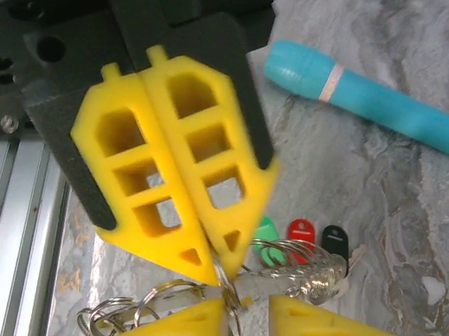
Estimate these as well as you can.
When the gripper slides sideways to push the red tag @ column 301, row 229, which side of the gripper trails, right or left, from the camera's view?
left
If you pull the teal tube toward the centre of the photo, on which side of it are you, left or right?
left
